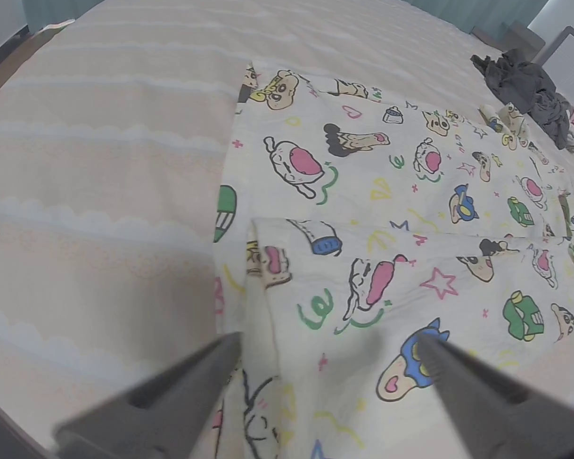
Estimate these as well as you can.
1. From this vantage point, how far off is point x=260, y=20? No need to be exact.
about 30 centimeters
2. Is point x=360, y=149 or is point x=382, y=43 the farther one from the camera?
point x=382, y=43
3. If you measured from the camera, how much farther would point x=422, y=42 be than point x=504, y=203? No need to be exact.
about 23 centimeters
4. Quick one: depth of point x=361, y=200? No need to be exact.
about 17 centimeters
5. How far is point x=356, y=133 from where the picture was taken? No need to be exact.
about 21 centimeters
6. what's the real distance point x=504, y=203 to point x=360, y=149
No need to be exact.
about 20 centimeters
